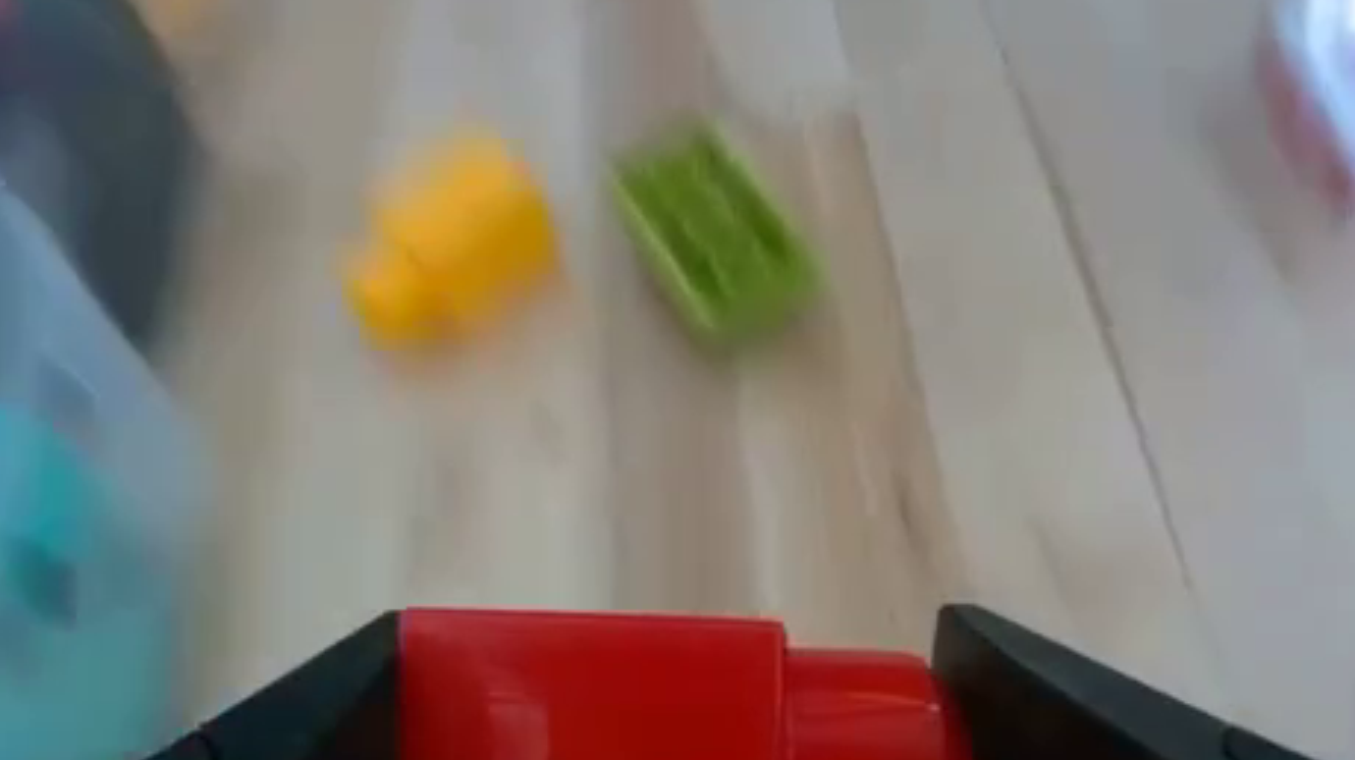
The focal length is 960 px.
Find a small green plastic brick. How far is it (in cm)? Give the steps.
Position in the image: (717, 240)
Edge pixels: (652, 273), (767, 196)
Size in pixels = √((767 - 652)² + (273 - 196)²) = 138 px
Physical size ≈ 3.6 cm
Depth = focal length · physical size / size in pixels = 960 · 3.6 / 138 = 25.0 cm
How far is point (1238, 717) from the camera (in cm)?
18.3
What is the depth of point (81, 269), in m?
0.247
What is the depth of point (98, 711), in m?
0.202
